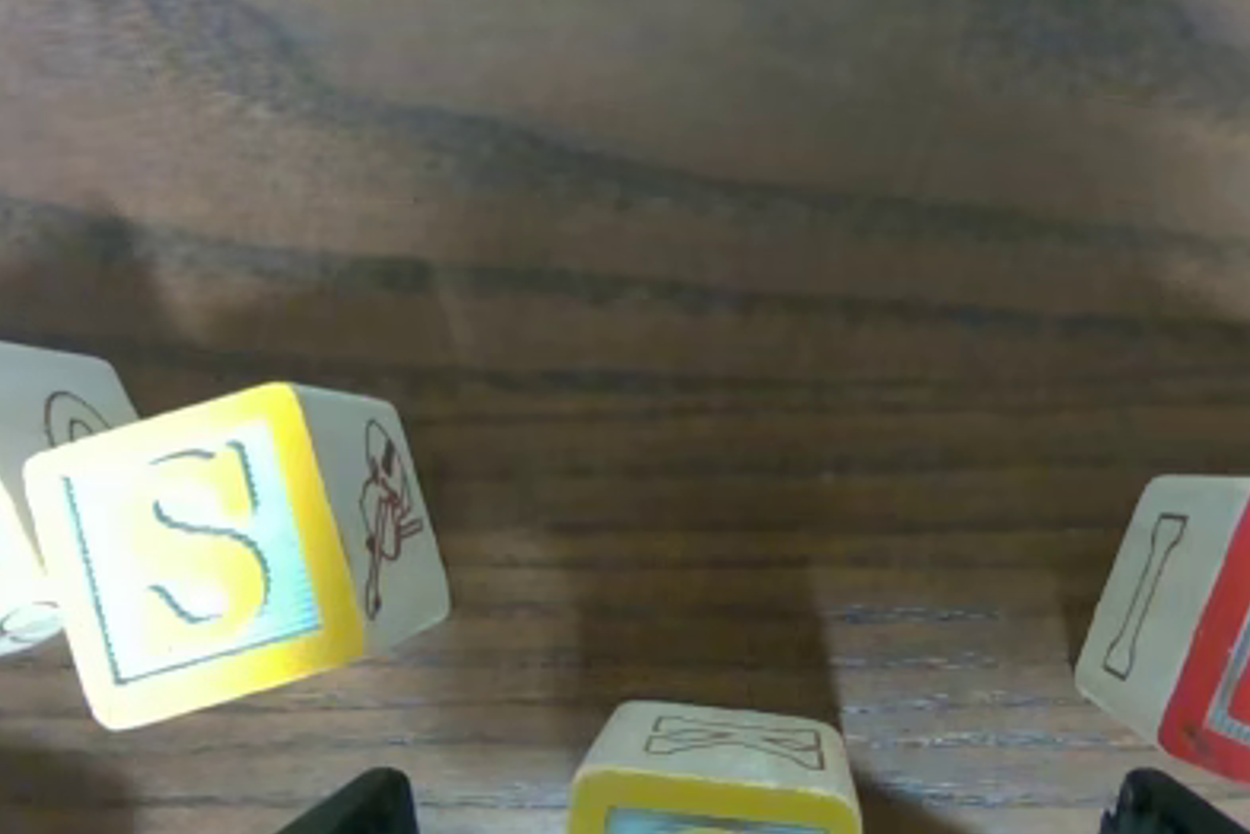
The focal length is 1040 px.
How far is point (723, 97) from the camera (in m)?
0.135
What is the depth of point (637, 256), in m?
0.135
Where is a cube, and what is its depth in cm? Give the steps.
Position in the image: (230, 514)
Endpoints: (197, 405), (280, 682)
Size in the image = √((280 − 197)² + (682 − 405)²) = 289 px
Physical size ≈ 3.0 cm
Depth = focal length × physical size / size in the image = 1040 × 3.0 / 289 = 10.8 cm
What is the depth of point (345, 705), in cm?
13.5
